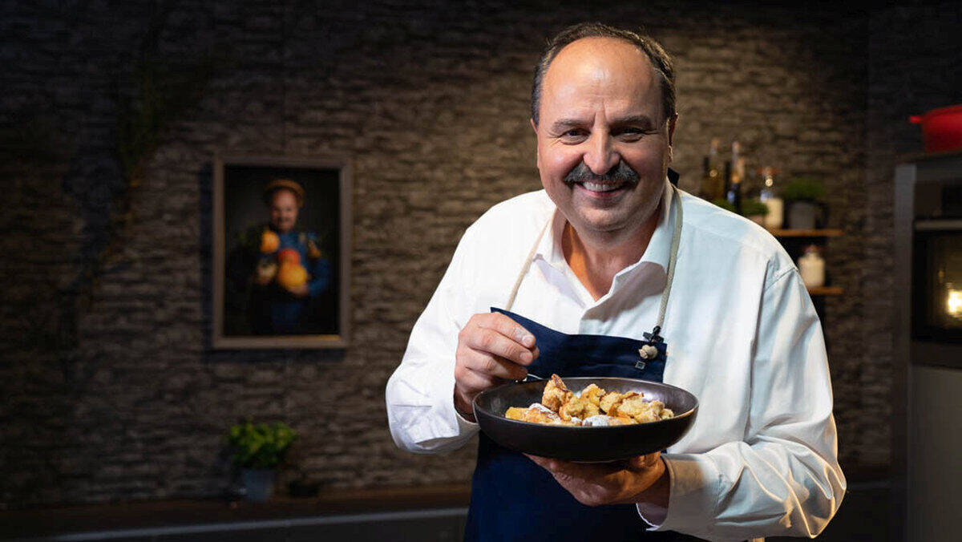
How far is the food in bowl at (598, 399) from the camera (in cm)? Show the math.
Edge pixels: (504, 414), (674, 416)
Actual size ≈ 22.4 cm
Size in pixels = √((674 - 504)² + (416 - 414)²) = 170 px
Focal length ≈ 780 px
Distance = focal length × actual size / size in pixels = 780 × 22.4 / 170 = 102.8 cm
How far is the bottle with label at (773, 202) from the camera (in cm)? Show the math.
Edge pixels: (765, 167), (776, 229)
Actual size ≈ 35.3 cm
Size in pixels = √((776 - 765)² + (229 - 167)²) = 63 px
Distance = focal length × actual size / size in pixels = 780 × 35.3 / 63 = 437.0 cm
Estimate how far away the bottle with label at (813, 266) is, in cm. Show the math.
Edge pixels: (806, 246), (819, 287)
Actual size ≈ 24.6 cm
Size in pixels = √((819 - 806)² + (287 - 246)²) = 43 px
Distance = focal length × actual size / size in pixels = 780 × 24.6 / 43 = 446.2 cm
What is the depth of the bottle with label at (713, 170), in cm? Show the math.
Edge pixels: (715, 137), (711, 202)
Actual size ≈ 35.9 cm
Size in pixels = √((715 - 711)² + (202 - 137)²) = 65 px
Distance = focal length × actual size / size in pixels = 780 × 35.9 / 65 = 430.8 cm
